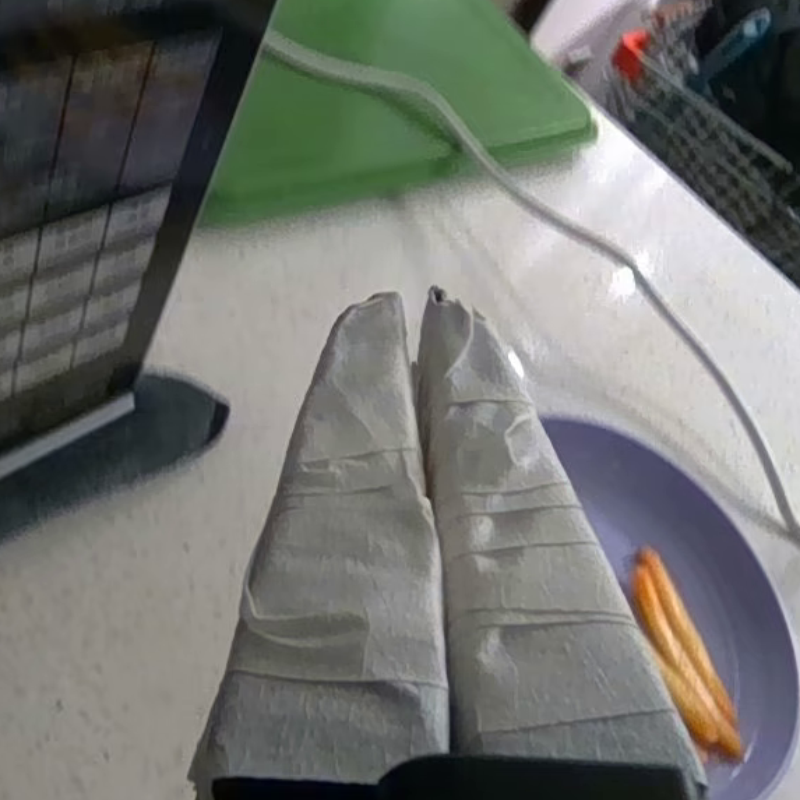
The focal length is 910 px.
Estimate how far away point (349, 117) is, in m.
0.55
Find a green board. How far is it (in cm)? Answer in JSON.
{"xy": [380, 4], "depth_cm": 63.8}
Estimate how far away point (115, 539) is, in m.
0.37
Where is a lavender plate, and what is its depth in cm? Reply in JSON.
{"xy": [654, 510], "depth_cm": 46.7}
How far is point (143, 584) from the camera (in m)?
0.36
